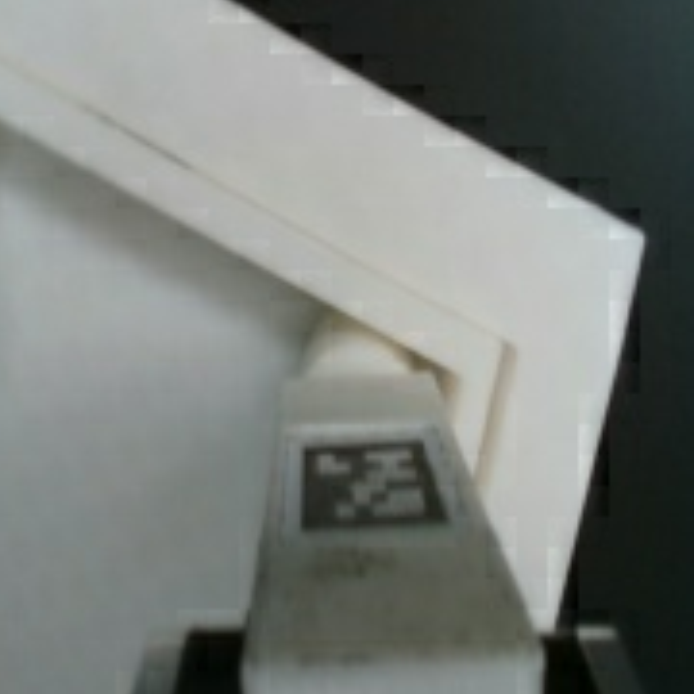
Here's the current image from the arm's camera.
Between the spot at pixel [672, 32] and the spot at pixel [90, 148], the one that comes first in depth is the spot at pixel [90, 148].
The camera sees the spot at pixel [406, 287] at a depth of 0.128 m.
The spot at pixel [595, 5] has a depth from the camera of 0.146 m.
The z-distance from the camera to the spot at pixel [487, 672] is 0.064 m.
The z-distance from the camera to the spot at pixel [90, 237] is 0.154 m.
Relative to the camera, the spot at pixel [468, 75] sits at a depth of 0.148 m.
